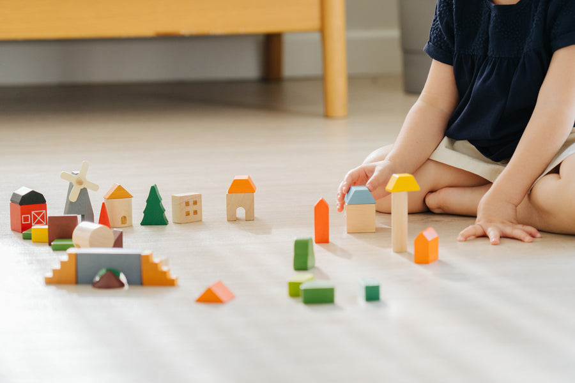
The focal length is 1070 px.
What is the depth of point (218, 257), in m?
1.505
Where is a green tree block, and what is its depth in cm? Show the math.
Location: (154, 209)
Opposite edges: (154, 184), (154, 224)
Apparent size = 224 − 184 = 40 px
Actual size ≈ 6.2 cm
Distance from the camera = focal length × actual size ÷ apparent size = 1070 × 6.2 ÷ 40 = 165.8 cm
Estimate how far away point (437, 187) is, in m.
1.761
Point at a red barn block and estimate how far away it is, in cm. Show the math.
Location: (27, 209)
Opposite edges: (23, 231), (30, 189)
Apparent size = √((30 − 23)² + (231 − 189)²) = 43 px
Actual size ≈ 6.5 cm
Distance from the camera = focal length × actual size ÷ apparent size = 1070 × 6.5 ÷ 43 = 161.7 cm
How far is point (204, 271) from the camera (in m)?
1.444
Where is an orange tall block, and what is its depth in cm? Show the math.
Location: (321, 221)
Opposite edges: (321, 198), (322, 242)
Apparent size = √((322 − 321)² + (242 − 198)²) = 44 px
Actual size ≈ 6.5 cm
Distance from the camera = focal length × actual size ÷ apparent size = 1070 × 6.5 ÷ 44 = 158.1 cm
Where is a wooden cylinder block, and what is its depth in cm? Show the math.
Location: (92, 235)
Opposite edges: (72, 234), (113, 237)
Apparent size = √((113 − 72)² + (237 − 234)²) = 41 px
Actual size ≈ 5.6 cm
Distance from the camera = focal length × actual size ÷ apparent size = 1070 × 5.6 ÷ 41 = 146.1 cm
